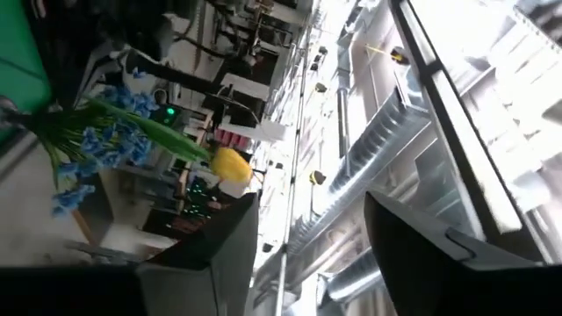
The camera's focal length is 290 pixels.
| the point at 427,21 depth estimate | 2.37 m |
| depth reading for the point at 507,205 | 1.11 m |
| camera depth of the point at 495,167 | 1.22 m |
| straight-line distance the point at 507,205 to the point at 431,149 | 0.92 m |
